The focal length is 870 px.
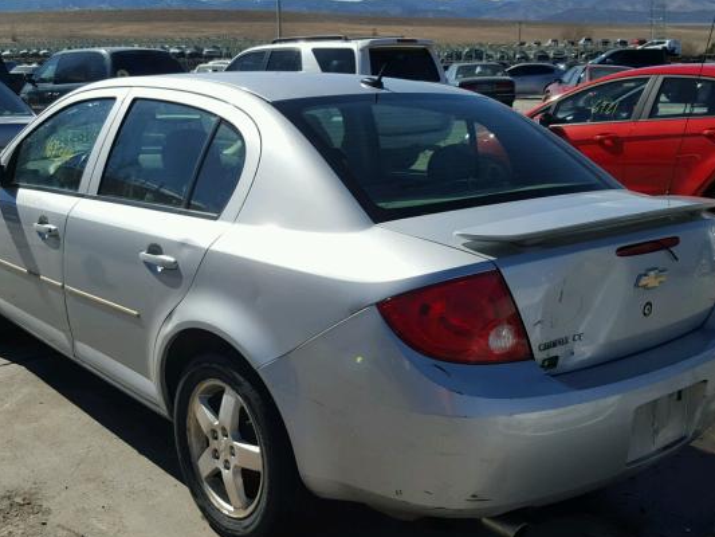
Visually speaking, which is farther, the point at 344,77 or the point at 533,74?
the point at 533,74

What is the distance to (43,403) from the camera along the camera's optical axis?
4.47 meters

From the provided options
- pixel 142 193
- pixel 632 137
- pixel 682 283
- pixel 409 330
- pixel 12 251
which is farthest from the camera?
pixel 632 137

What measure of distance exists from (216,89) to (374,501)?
173 cm

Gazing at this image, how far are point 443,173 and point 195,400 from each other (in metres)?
1.24

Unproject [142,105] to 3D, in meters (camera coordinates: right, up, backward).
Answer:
(-0.92, 0.70, -3.69)

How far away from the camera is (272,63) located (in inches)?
455

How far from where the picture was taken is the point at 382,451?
2.49 metres

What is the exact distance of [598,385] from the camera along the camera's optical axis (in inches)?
102

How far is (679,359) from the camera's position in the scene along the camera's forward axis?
284cm

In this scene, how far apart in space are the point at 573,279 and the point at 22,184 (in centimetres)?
297

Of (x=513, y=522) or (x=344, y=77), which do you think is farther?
(x=344, y=77)

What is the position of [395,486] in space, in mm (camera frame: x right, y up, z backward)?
(109, -631, -2514)

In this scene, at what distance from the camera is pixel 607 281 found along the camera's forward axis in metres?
2.69

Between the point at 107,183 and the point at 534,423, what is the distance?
2171mm

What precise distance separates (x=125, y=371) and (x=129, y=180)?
0.80 m

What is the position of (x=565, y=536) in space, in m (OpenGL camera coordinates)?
(0.77, -0.99, -3.24)

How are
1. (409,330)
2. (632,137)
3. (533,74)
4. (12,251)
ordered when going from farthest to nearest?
(533,74) → (632,137) → (12,251) → (409,330)

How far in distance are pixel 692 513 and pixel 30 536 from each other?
8.33ft

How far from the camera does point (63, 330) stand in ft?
13.2

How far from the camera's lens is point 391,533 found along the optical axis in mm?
3260

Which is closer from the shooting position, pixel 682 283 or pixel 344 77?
pixel 682 283

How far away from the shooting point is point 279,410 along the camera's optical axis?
2.72 metres
